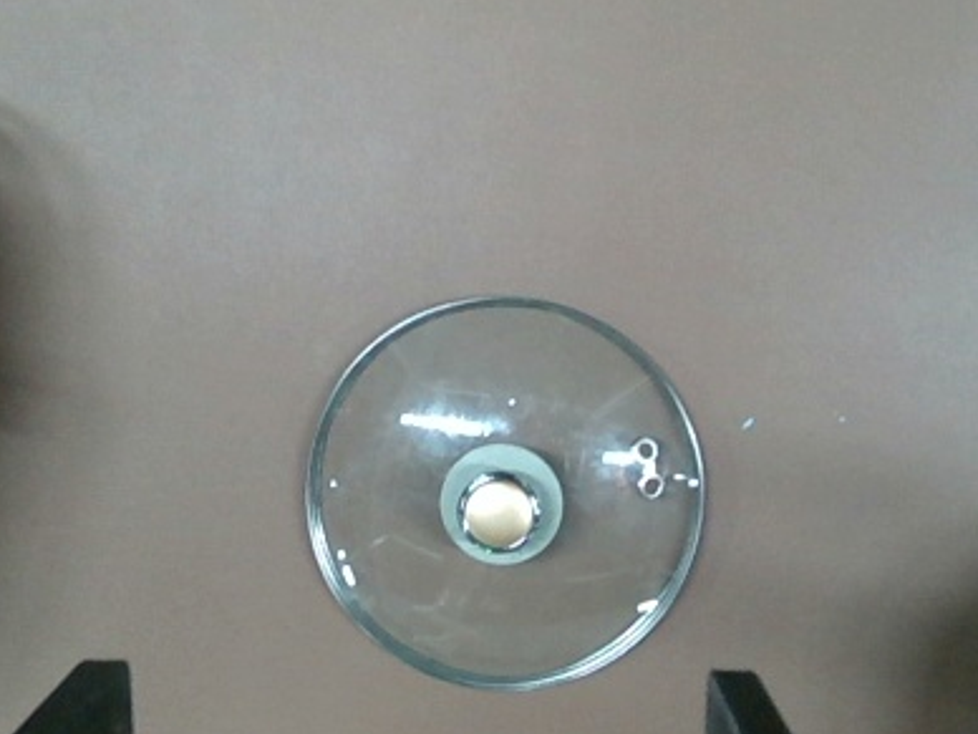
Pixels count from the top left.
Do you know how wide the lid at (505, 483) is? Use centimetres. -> 24.1 cm.
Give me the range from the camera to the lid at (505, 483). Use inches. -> 21.2 in.
